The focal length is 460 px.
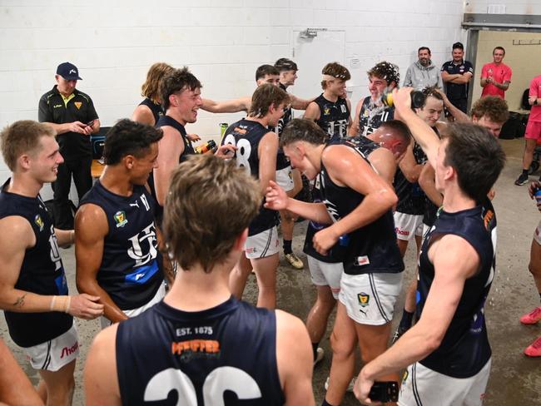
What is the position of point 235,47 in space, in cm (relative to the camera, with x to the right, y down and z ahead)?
(-49, -217, 642)

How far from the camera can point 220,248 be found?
1.20m

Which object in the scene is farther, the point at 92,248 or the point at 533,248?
the point at 533,248

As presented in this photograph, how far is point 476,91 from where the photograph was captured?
10477 millimetres

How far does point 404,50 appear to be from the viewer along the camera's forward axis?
8461 mm

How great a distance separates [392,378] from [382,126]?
5.68 ft

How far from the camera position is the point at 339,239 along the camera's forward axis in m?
2.52

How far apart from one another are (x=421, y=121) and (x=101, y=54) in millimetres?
4493

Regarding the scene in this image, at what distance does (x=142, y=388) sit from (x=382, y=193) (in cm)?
148

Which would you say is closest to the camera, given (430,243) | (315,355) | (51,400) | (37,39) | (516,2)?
(430,243)

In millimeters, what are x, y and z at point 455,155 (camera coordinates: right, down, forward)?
(736, -187, 1832)

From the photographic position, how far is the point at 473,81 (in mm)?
9703

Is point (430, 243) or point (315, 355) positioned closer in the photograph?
point (430, 243)

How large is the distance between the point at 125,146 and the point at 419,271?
5.05ft

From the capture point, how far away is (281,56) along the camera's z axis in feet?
22.2

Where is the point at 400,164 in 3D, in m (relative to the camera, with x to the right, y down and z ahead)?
(1.03, -0.31, 3.65)

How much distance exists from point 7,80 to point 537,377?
232 inches

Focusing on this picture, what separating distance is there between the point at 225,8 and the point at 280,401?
5.90 meters

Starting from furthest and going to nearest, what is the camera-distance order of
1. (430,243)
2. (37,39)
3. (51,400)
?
(37,39)
(51,400)
(430,243)

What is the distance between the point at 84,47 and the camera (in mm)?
5555

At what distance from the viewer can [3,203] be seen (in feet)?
6.88

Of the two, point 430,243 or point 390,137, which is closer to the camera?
point 430,243

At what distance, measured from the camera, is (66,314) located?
2367 mm
